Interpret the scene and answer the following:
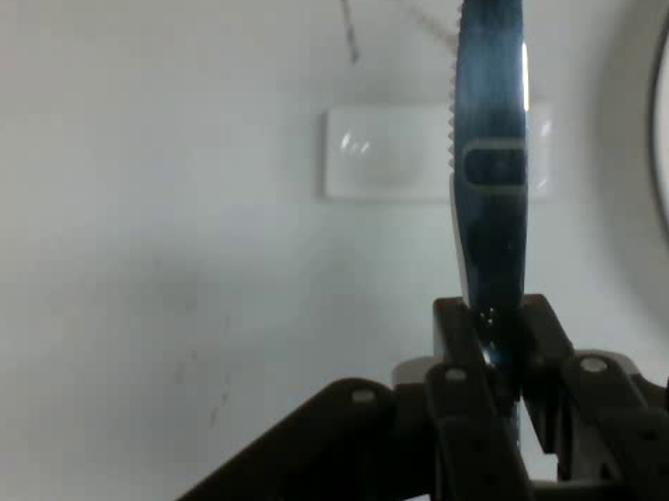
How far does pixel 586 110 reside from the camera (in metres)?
0.279

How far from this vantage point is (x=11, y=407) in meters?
0.317

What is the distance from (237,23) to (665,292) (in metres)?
0.171

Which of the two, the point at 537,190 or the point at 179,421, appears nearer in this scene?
the point at 537,190

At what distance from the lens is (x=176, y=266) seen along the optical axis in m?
0.306

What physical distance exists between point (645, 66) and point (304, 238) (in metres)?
0.126

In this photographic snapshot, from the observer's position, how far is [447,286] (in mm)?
287

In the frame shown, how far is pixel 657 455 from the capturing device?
0.367 ft

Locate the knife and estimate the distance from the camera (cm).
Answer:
(492, 124), 17.0 cm

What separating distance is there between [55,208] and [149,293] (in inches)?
1.86

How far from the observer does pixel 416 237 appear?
0.289 metres

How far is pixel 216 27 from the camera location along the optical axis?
303 mm

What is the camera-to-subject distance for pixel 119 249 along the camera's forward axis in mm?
310

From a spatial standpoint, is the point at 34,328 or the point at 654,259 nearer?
the point at 654,259

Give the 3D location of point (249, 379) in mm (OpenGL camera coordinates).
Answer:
(-30, -45, -301)

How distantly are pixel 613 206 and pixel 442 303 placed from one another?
4.34 inches

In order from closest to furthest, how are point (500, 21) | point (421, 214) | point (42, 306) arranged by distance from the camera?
1. point (500, 21)
2. point (421, 214)
3. point (42, 306)

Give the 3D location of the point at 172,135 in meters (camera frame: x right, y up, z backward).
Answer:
(-0.058, 0.041, -0.306)
